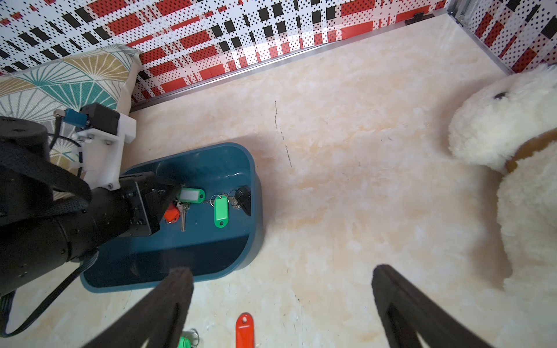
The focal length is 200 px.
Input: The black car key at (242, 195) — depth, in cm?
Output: Around 30.8 centimeters
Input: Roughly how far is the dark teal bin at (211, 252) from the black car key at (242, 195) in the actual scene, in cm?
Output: Around 8.9 centimeters
